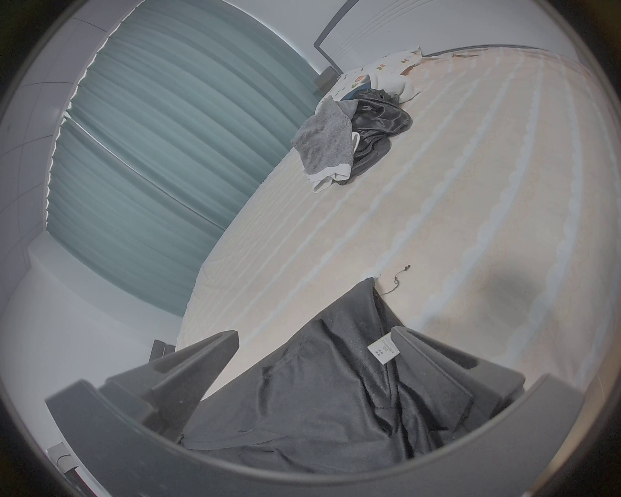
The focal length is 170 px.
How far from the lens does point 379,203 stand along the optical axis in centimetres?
23.6

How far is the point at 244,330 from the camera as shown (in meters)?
0.32

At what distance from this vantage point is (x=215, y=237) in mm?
1627

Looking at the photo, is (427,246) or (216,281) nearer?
(427,246)

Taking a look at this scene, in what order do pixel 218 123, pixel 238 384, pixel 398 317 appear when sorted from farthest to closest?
1. pixel 218 123
2. pixel 238 384
3. pixel 398 317

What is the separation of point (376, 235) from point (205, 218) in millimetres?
1728

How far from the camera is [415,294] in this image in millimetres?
143

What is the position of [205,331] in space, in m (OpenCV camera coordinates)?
(-0.371, 0.293, 0.496)

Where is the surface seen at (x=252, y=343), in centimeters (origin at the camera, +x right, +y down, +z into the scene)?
(-10.9, 17.8, 28.2)

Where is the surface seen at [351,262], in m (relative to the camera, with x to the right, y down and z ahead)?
(0.055, 0.019, 0.221)

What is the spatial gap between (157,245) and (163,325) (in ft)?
3.76

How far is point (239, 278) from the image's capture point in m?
0.48

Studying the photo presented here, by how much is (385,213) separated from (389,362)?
0.594 ft

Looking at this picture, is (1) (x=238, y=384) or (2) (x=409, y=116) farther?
(2) (x=409, y=116)

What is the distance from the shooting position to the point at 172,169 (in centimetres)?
114.6

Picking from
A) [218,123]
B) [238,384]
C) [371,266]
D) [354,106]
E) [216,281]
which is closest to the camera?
[371,266]

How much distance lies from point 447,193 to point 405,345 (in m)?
0.18

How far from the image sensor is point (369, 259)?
202mm

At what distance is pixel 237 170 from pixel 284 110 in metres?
0.67

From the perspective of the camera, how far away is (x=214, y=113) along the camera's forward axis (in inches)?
40.41

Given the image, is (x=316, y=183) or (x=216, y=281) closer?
(x=316, y=183)

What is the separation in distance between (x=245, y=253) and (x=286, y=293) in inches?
13.65

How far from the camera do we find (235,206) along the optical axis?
153.5cm
